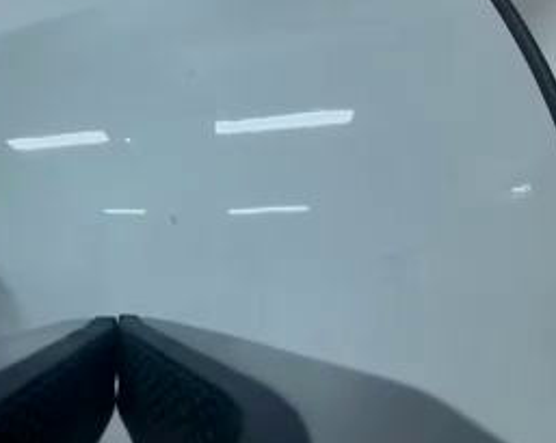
How far off is the surface at x=314, y=340 from whoever took this picture? Answer in a sentence.
=> The surface at x=314, y=340 sits 167 mm from the camera.
Measure the surface at x=314, y=340 to the surface at x=347, y=106, straight line. Answer in a sentence.
=> Measured in 3D, the distance from the surface at x=314, y=340 to the surface at x=347, y=106 is 125 mm.
How far is the surface at x=200, y=57 from me, looking through this camera? Answer in a sentence.
=> Seen from the camera, the surface at x=200, y=57 lies at a depth of 196 mm.
I want to know how far the surface at x=191, y=217 is from the camera. Answer in a sentence.
=> The camera depth at the surface at x=191, y=217 is 173 mm.
What's the range from the camera to the surface at x=386, y=182? Answer in a sentence.
=> In camera coordinates, the surface at x=386, y=182 has a depth of 189 mm.
Guess how far the surface at x=37, y=219 is from the lens. Answer in a sentence.
=> The distance from the camera to the surface at x=37, y=219 is 159 mm.
Compute the depth of the surface at x=293, y=76 in camera coordinates. Answer in a sentence.
=> The distance from the camera to the surface at x=293, y=76 is 198 mm.
